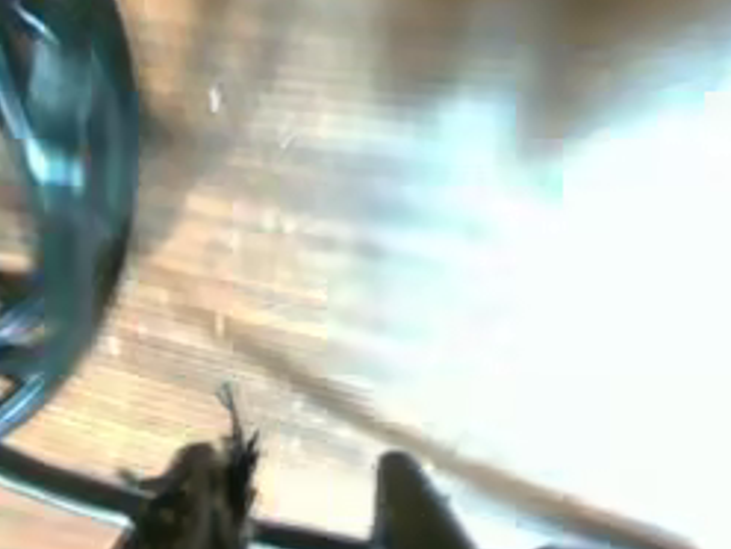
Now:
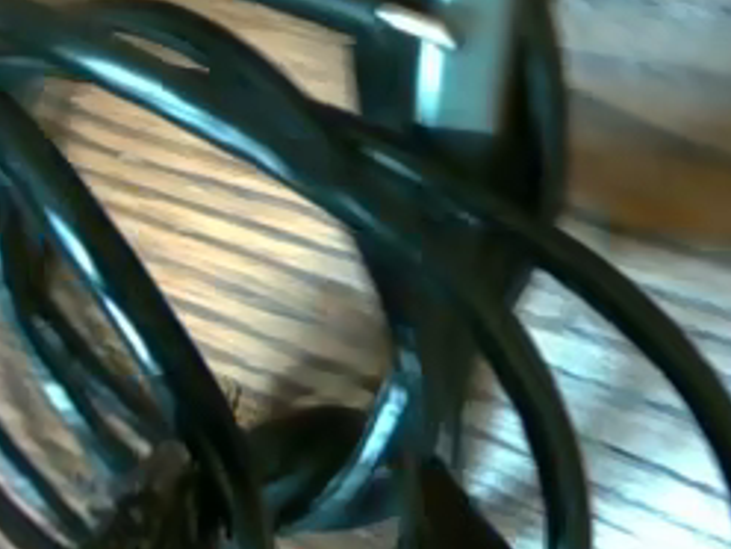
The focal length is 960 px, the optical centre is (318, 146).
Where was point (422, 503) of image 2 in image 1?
on the gripper
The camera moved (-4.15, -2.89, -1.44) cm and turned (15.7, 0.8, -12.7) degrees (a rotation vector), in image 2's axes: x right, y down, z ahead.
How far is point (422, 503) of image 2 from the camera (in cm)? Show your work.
In image 1: it moves with the camera, so can't triangulate
Depth by eye ~ 7.9 cm
